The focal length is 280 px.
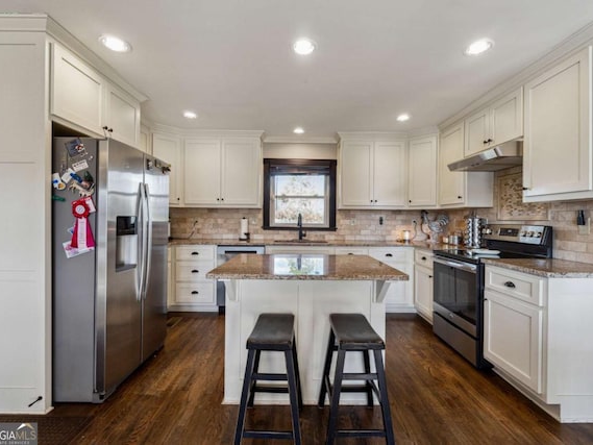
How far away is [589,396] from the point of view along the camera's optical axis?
1.71 m

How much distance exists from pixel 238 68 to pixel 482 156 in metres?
2.26

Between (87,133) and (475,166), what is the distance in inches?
137

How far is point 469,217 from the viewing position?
136 inches

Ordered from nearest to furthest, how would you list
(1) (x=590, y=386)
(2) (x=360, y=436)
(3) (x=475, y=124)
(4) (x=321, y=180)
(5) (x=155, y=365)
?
(2) (x=360, y=436)
(1) (x=590, y=386)
(5) (x=155, y=365)
(3) (x=475, y=124)
(4) (x=321, y=180)

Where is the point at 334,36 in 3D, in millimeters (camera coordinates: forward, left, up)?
(1863, -253, 1235)

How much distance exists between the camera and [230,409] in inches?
72.7

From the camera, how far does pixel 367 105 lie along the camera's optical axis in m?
3.00

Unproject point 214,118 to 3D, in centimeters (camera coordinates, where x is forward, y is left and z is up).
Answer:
(348, 101, 128)

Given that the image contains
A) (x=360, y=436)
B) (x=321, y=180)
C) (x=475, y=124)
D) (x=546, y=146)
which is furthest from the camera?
(x=321, y=180)

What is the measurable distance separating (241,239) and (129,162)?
2235 mm

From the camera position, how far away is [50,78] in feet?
6.05

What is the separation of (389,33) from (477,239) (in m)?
2.46

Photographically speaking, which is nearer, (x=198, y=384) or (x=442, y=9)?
(x=442, y=9)

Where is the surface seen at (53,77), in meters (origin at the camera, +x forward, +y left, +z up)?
(1.86, 1.56, 0.93)

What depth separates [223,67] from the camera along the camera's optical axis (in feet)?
7.47

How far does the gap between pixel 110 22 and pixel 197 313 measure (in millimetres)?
3131

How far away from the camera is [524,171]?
2.28m

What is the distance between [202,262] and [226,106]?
1.94 metres

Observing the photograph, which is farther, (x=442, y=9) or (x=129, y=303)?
(x=129, y=303)

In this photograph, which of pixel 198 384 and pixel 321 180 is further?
pixel 321 180

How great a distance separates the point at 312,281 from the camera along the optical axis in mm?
1893

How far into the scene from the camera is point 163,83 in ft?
8.58
